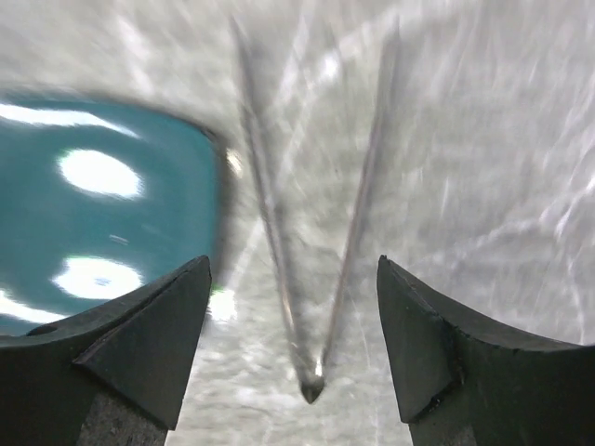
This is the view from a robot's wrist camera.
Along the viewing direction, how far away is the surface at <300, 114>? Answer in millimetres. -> It's roughly 274 millimetres from the lens.
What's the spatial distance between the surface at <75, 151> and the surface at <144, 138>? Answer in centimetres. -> roughly 5 centimetres
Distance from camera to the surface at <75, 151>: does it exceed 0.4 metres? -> No.
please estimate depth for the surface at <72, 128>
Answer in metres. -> I'd say 0.25 metres.
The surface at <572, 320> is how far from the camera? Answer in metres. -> Depth: 0.29 metres.
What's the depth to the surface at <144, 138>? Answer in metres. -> 0.25 metres from the camera.
